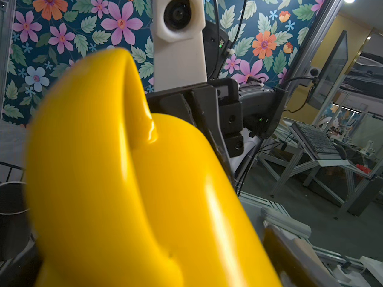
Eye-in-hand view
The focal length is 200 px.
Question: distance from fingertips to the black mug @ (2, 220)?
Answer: about 360mm

